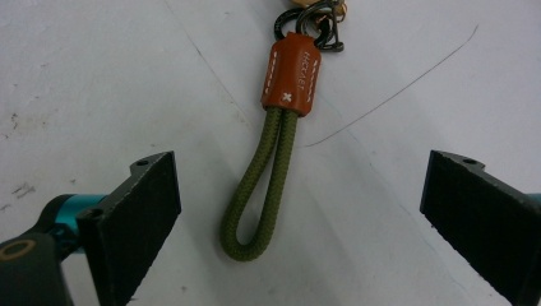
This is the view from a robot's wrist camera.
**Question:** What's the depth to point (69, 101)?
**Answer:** 12.9 cm

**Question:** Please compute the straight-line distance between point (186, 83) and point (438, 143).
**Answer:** 12.7 cm

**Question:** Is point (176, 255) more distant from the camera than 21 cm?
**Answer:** no

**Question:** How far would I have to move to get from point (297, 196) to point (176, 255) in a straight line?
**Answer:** 6.0 cm

